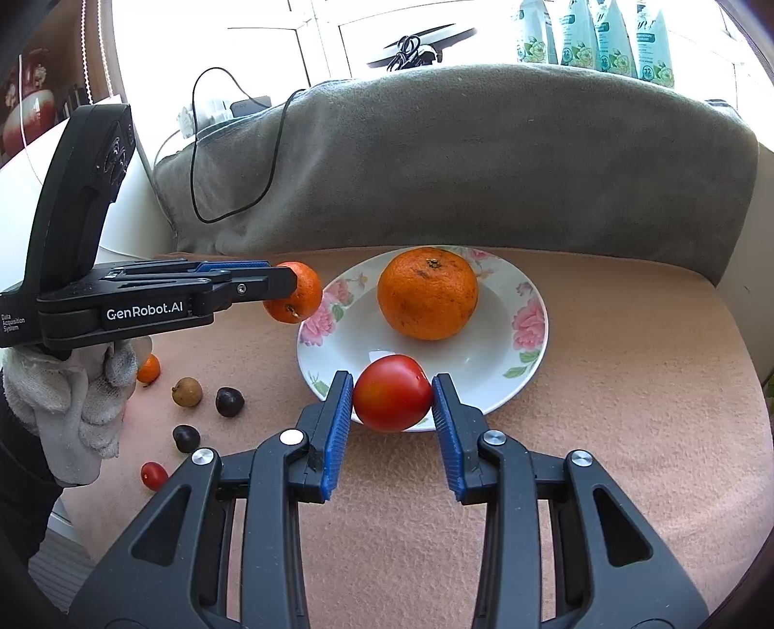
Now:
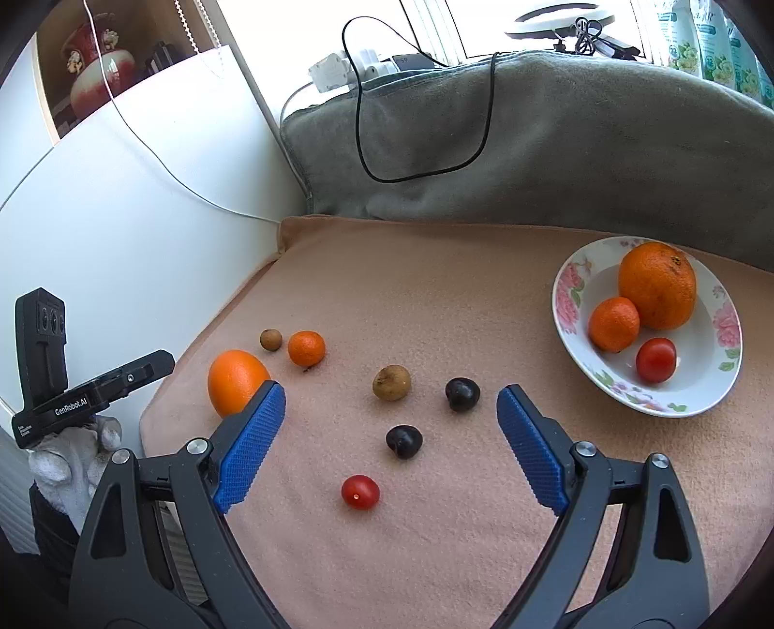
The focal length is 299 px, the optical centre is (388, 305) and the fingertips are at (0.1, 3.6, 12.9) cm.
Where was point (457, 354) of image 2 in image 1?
[238, 369]
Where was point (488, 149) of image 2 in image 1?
[283, 183]
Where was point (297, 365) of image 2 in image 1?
[140, 381]
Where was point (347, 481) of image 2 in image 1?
[143, 466]
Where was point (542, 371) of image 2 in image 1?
[298, 383]
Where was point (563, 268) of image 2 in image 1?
[329, 286]
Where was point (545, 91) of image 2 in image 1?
[322, 119]
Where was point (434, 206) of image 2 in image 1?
[251, 240]
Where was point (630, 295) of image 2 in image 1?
[381, 306]
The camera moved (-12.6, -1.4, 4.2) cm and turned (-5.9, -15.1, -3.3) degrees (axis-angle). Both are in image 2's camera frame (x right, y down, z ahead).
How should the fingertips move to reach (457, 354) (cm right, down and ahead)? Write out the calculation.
Match in image 1: (238, 369)
Lens distortion: too large to triangulate
Depth by eye ~ 23.6 cm
Right of the camera ~ 5.6 cm
Down from the camera ~ 4.0 cm
From the fingertips = (right, down, depth) - fingertips = (5.6, 4.0, 23.6) - (0.1, 3.6, 12.9) = (5.5, 0.4, 10.7) cm
Is that point where the fingertips would close? no
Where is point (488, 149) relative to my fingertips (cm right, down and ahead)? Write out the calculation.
Match in image 1: (283, 183)
Lens distortion: too large to triangulate
Depth by eye ~ 25.5 cm
Right of the camera ~ 9.9 cm
Down from the camera ~ -15.4 cm
From the fingertips = (right, down, depth) - fingertips = (9.9, -15.4, 25.5) - (0.1, 3.6, 12.9) = (9.8, -19.0, 12.6) cm
Is that point where the fingertips would close? no
